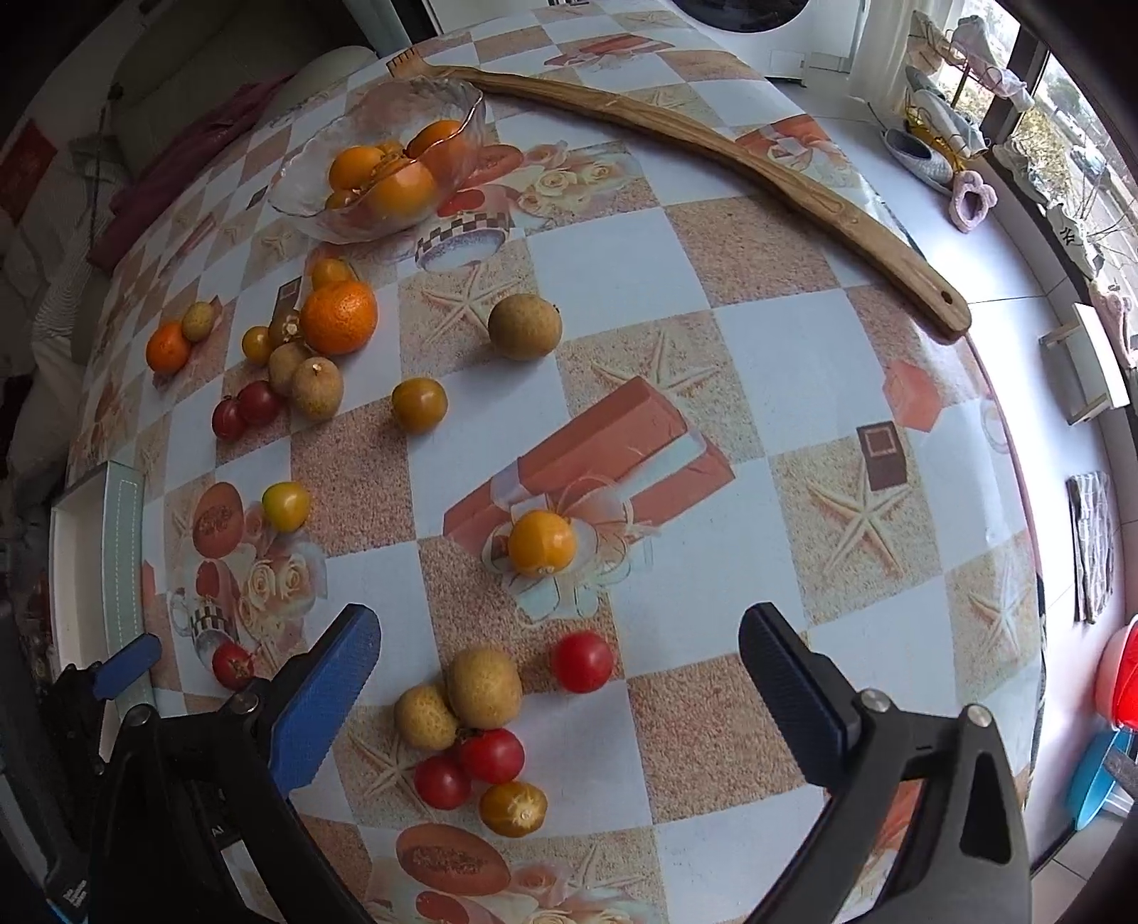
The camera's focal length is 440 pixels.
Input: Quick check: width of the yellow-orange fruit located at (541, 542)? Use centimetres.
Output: Probably around 2.3 centimetres.
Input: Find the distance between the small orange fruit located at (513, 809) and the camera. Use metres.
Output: It's roughly 0.118 metres from the lens.
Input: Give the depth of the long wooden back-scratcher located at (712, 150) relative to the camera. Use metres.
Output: Estimated at 0.163 metres.
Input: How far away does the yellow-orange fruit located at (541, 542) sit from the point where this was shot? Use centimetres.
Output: The yellow-orange fruit located at (541, 542) sits about 13.6 centimetres away.
